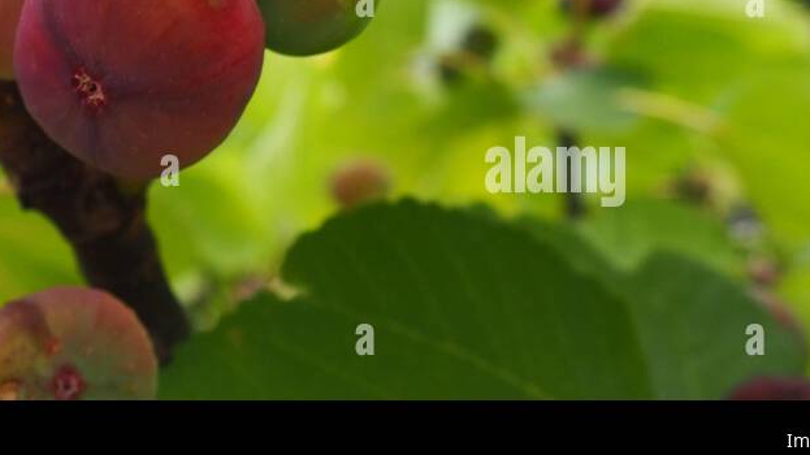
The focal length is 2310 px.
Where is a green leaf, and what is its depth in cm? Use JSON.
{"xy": [419, 319], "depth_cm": 46.9}
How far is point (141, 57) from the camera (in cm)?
35.8
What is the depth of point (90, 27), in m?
0.36
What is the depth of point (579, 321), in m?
0.47
